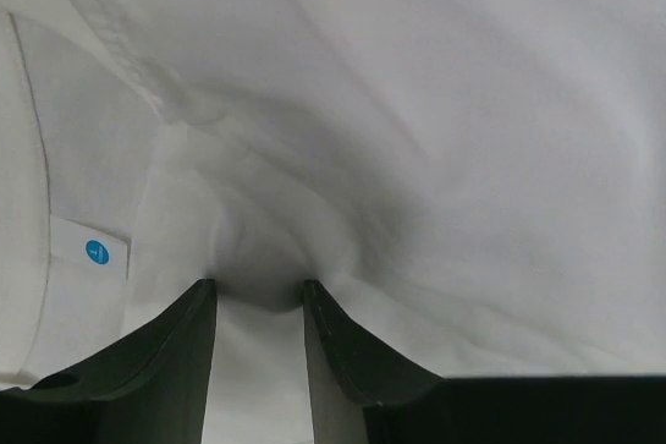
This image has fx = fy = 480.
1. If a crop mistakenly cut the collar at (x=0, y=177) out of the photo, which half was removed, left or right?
left
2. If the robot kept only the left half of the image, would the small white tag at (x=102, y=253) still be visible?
yes
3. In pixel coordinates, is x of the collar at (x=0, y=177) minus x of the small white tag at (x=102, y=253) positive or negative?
negative
